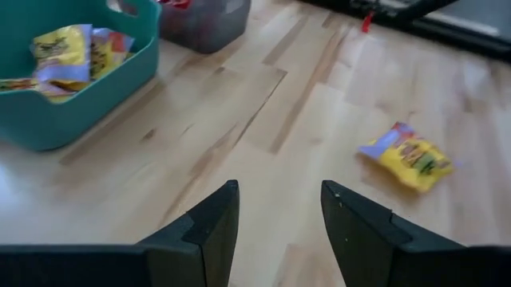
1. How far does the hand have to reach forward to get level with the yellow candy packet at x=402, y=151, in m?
Something like 0.157 meters.
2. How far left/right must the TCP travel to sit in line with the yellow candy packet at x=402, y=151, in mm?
Approximately 141 millimeters right.
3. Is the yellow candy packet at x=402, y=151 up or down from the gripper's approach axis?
You'd move down.
